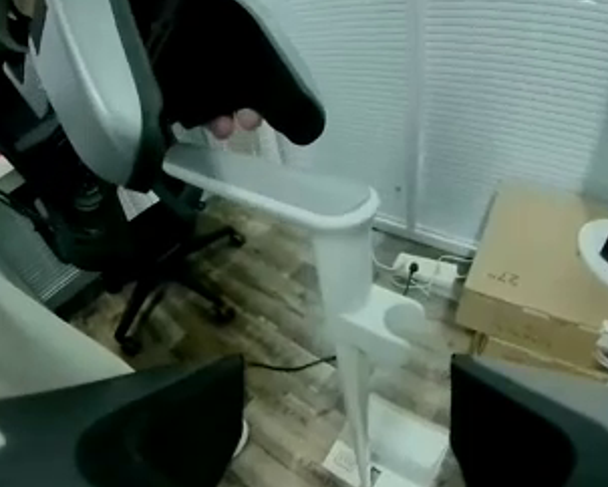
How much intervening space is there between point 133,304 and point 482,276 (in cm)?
113.6

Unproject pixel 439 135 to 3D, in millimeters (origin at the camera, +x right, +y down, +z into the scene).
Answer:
(428, -338, 864)

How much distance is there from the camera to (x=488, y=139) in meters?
0.770

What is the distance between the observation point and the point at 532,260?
555 mm

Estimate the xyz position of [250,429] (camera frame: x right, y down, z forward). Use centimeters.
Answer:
(-15.8, 52.6, 81.2)

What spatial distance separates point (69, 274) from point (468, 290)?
1.695m

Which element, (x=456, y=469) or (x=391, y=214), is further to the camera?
(x=391, y=214)

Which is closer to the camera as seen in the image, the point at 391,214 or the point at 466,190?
the point at 466,190

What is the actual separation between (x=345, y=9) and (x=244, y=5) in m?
0.906

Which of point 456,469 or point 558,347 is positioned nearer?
point 558,347

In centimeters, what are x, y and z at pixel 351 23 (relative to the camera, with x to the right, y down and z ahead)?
(13.4, -68.7, 79.8)

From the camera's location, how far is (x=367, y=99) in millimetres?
947

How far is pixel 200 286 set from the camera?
1.159 m

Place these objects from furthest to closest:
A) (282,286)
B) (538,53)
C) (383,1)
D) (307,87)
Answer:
1. (282,286)
2. (383,1)
3. (538,53)
4. (307,87)

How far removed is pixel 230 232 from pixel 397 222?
2.407 ft

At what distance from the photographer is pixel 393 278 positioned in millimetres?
1093

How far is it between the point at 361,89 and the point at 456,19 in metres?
0.388

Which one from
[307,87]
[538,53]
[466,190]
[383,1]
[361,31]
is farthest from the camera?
[466,190]

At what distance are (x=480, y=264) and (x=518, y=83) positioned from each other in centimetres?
50.4

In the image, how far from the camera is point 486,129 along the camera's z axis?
75.4 centimetres

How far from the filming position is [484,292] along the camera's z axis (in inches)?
20.98

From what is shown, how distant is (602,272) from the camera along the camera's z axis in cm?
47.3

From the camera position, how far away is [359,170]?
117.5 centimetres
